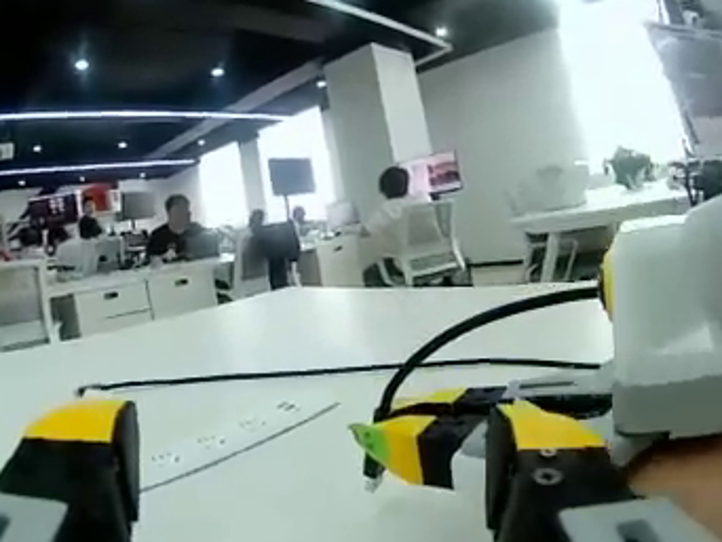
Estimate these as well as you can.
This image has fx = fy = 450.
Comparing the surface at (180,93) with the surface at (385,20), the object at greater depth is the surface at (180,93).
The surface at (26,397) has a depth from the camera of 0.42 m.
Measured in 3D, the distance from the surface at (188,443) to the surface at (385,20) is 4.21 m.
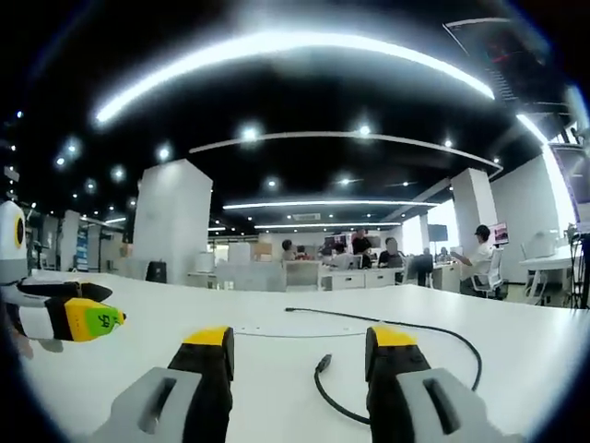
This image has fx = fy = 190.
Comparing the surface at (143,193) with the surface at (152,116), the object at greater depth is the surface at (143,193).
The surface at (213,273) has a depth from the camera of 2.41 m.
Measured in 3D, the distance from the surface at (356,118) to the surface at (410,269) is 2.20 m.
